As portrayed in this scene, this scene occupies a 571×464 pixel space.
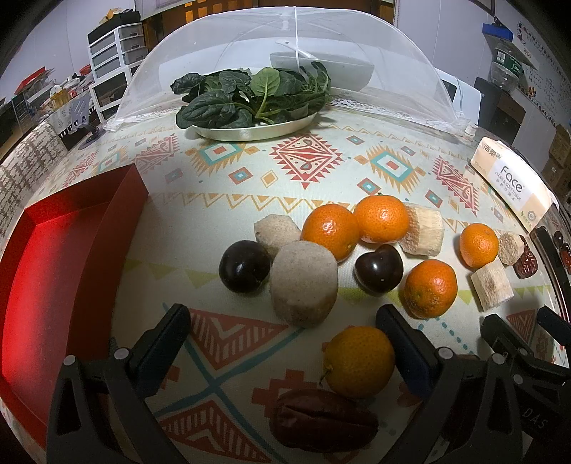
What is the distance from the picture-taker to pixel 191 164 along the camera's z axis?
0.660ft

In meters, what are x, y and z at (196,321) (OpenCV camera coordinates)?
(-0.049, 0.045, 0.111)

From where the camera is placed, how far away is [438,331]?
0.10m

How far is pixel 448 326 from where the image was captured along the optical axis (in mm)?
104

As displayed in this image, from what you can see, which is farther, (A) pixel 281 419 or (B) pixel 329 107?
(B) pixel 329 107

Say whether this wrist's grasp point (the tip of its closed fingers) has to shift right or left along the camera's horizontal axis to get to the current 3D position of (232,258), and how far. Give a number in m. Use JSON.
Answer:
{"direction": "left", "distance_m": 0.026}

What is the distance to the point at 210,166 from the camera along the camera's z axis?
7.75 inches

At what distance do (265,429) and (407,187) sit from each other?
0.22 meters

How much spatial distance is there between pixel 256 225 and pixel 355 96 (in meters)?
0.29

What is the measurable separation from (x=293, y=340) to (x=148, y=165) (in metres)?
0.23

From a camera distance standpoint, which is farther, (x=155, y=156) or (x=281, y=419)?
(x=155, y=156)

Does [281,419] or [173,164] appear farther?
[173,164]

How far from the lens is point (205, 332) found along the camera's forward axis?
0.354 ft

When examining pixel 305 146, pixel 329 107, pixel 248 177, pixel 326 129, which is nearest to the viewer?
pixel 248 177

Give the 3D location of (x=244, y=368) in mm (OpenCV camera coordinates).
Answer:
(-20, 65, 97)

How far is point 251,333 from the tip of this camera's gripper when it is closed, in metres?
0.03

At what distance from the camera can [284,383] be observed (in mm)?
93

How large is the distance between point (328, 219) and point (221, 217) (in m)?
0.08

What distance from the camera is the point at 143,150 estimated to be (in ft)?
0.76

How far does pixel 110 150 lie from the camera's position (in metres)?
0.25

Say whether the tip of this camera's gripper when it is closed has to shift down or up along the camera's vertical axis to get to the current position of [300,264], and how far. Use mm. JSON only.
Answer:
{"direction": "up", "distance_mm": 25}

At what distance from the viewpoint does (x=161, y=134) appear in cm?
25.7

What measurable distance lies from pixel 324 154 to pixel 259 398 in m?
0.21

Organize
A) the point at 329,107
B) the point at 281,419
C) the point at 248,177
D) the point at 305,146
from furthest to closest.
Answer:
the point at 329,107 > the point at 305,146 > the point at 248,177 > the point at 281,419

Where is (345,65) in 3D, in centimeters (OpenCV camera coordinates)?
(9.1, -25.7, 23.4)

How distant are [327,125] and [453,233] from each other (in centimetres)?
20.1

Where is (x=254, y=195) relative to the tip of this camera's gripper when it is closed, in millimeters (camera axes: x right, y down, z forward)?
(-23, -71, 40)
